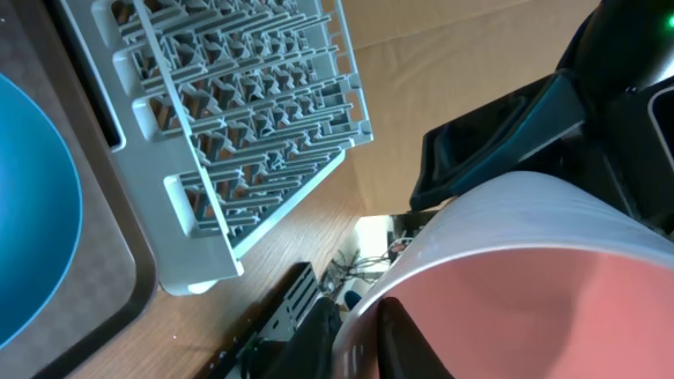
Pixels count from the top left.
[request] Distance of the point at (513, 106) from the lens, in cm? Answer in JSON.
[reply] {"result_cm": 14.0}
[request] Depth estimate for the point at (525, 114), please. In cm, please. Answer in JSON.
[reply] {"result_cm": 12.4}
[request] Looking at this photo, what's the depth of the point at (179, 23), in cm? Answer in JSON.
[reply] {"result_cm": 42.3}
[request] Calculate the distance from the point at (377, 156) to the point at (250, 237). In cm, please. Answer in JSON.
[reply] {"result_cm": 49.6}
